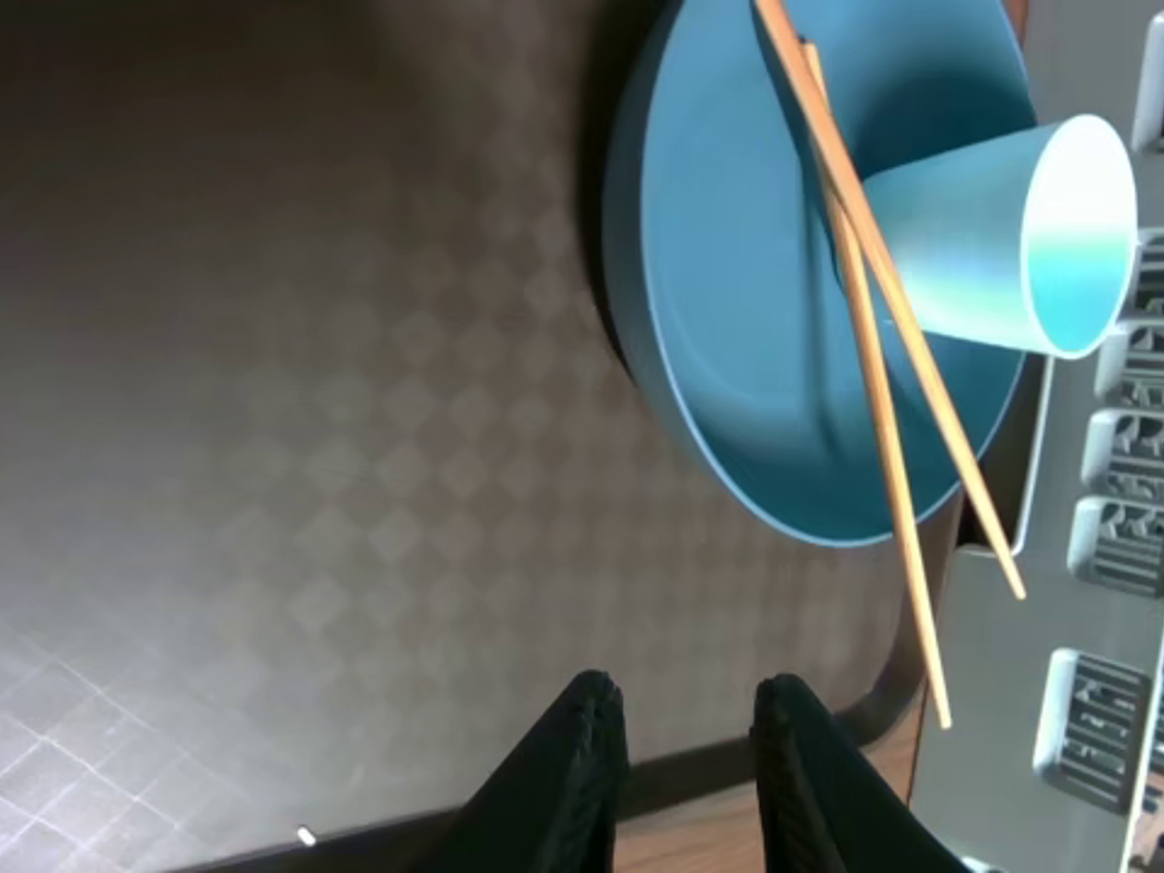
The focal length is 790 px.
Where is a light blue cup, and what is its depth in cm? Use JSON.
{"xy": [1005, 214], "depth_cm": 23.2}
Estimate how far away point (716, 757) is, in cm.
29.8
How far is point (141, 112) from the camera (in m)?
0.161
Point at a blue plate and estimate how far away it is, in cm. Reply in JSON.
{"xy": [723, 289], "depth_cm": 26.9}
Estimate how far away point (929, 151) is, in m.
0.310
